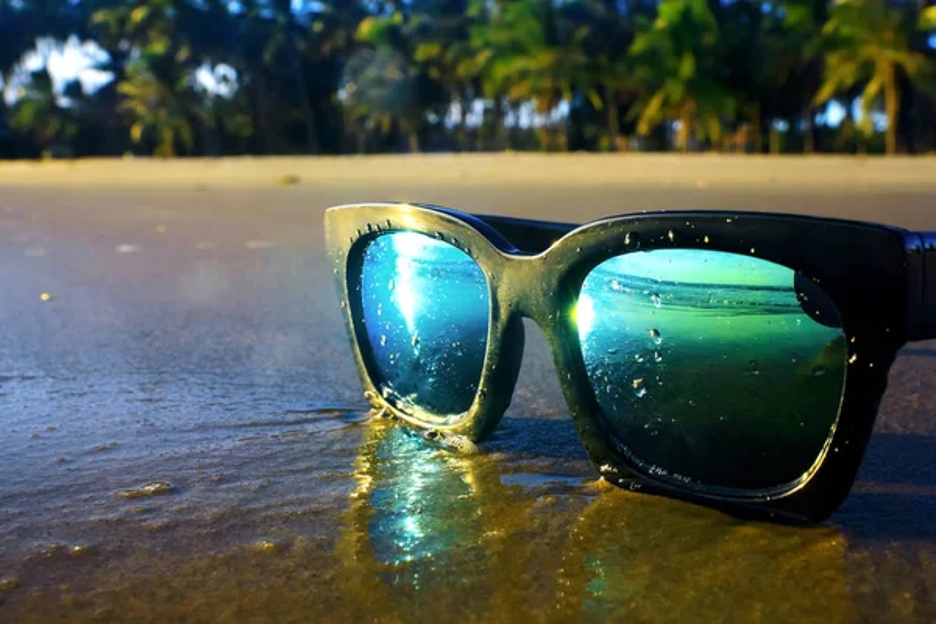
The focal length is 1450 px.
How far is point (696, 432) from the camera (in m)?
0.29
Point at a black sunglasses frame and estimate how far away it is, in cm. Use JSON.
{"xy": [559, 273], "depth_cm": 29.4}
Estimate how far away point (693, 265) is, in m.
0.28
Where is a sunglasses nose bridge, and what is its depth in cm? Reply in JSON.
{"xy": [531, 290], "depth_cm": 30.2}
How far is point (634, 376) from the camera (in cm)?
29.6
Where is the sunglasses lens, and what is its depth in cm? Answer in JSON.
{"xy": [712, 365], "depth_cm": 28.7}
